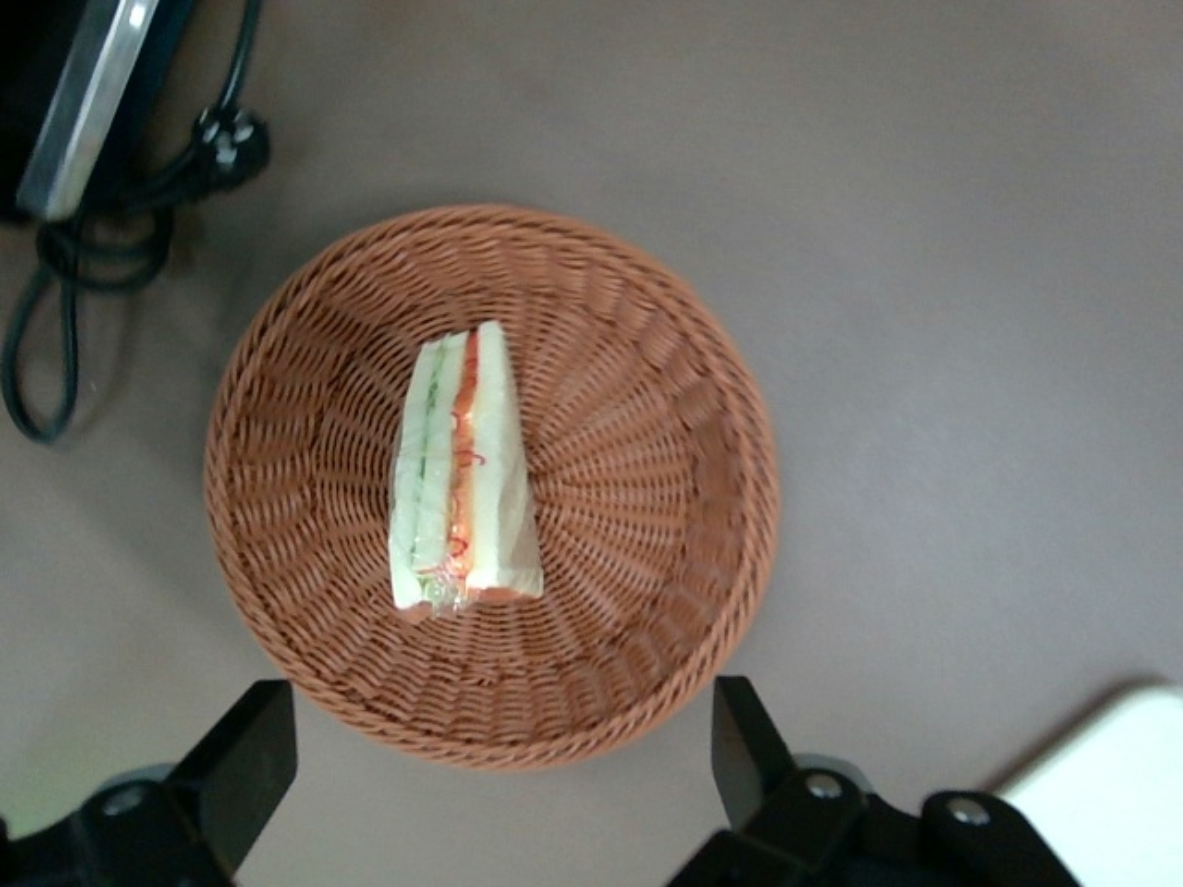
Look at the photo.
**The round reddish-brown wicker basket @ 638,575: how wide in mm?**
Something like 293 mm.

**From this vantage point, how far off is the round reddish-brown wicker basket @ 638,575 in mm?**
Approximately 407 mm.

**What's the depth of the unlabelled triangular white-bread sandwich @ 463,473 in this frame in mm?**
Depth: 326 mm.

